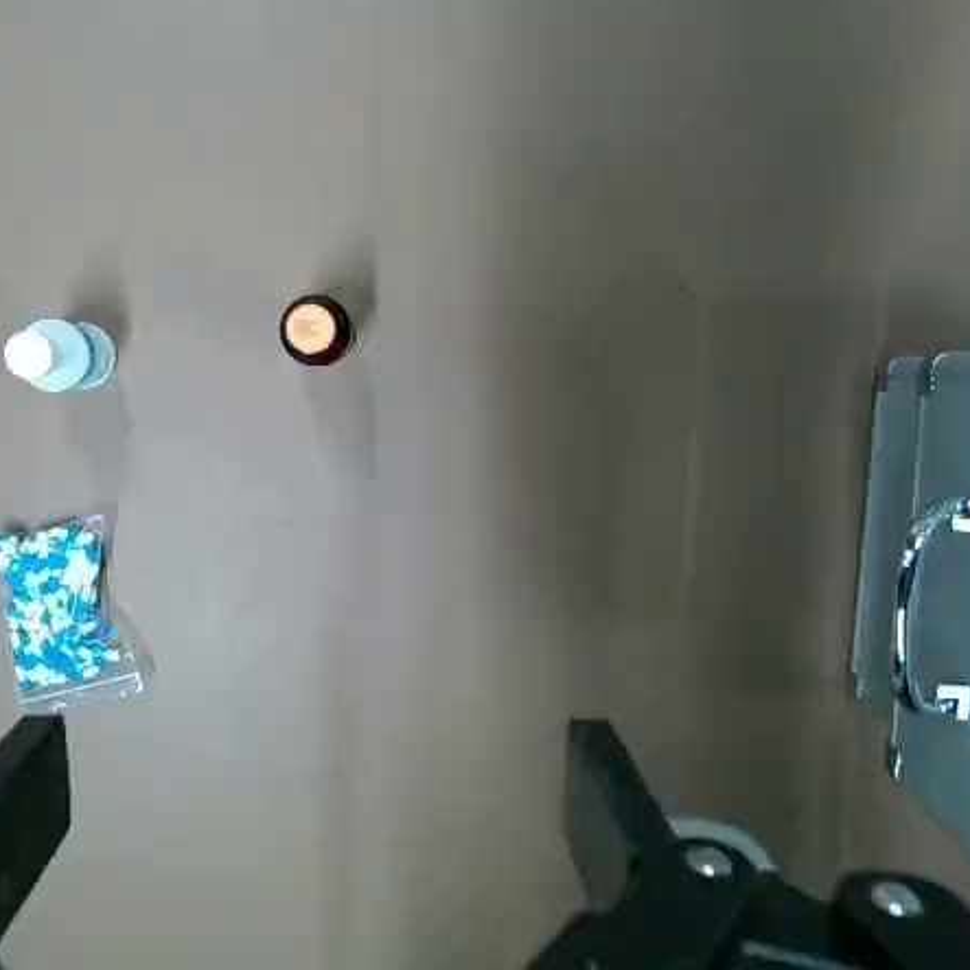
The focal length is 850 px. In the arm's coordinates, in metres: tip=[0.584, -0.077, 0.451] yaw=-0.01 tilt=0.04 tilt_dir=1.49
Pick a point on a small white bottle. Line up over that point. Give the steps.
Small white bottle: pixel (53, 355)
Where the gripper would land: (364, 474)
Gap right in the image ≈ -0.188 m
Gap up in the image ≈ 0.082 m
Image right, in the arm's axes = (cos(yaw), sin(yaw)) = (cos(-0.01), sin(-0.01)) = (1.000, -0.010)
Image up, in the arm's axes = (-sin(yaw), cos(yaw)) = (0.010, 1.000)
Move = gap right · image right + gap up · image up = -0.188 · (1.000, -0.010) + 0.082 · (0.010, 1.000) = (-0.187, 0.084) m
Target = tip + move = (0.584, -0.077) + (-0.187, 0.084) = (0.397, 0.007) m
Length of the move = √((-0.187)² + 0.084²) = 0.205 m
Lined up already (within 0.02 m)? 0.205 ≥ 0.02, so no
